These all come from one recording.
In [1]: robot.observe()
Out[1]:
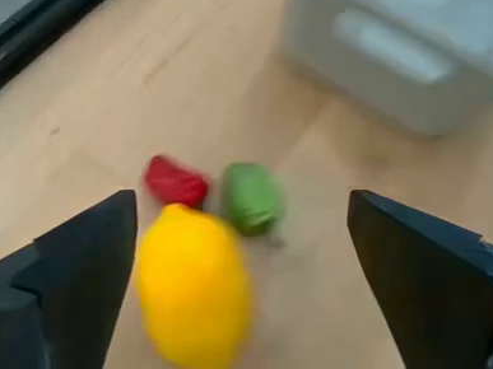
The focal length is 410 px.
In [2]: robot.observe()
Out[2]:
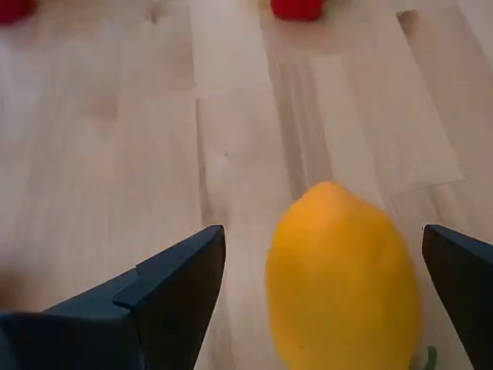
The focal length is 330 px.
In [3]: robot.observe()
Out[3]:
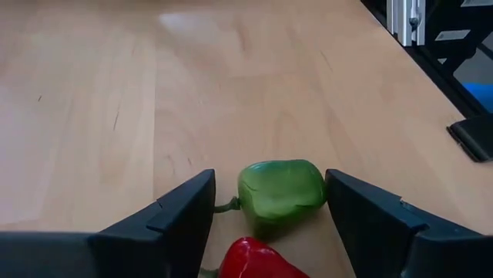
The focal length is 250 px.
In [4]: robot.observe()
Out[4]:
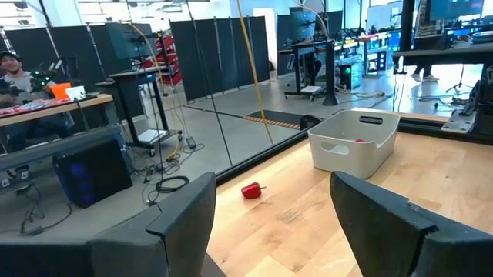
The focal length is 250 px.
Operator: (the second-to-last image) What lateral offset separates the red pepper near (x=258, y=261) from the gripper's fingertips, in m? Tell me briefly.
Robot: Should be 0.007 meters to the left.
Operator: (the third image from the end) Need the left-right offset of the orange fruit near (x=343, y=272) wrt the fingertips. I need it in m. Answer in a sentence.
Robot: It comes to 0.005 meters to the right.
